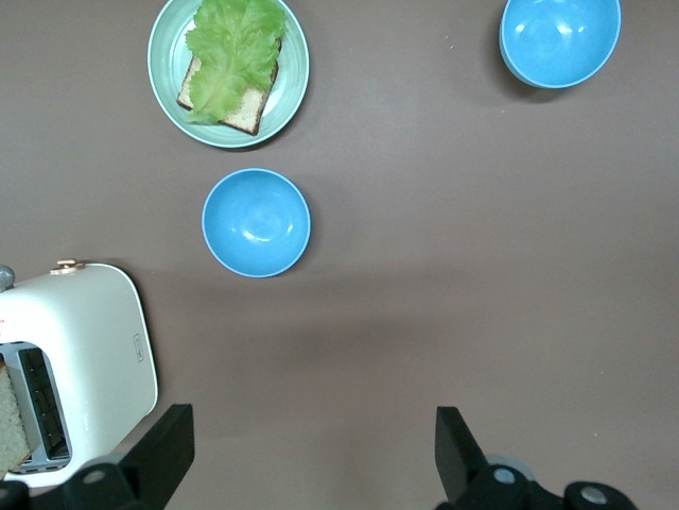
(1) Point (251, 158) farther than the toaster seen at (102, 361) by? A rough figure will do.
Solution: ~79 mm
(2) At what distance from the camera does point (32, 177) appear? A rough figure will do.
Solution: ~557 mm
(3) Compute the depth of point (431, 216) in camera coordinates. A rough figure will do.
Solution: ~557 mm
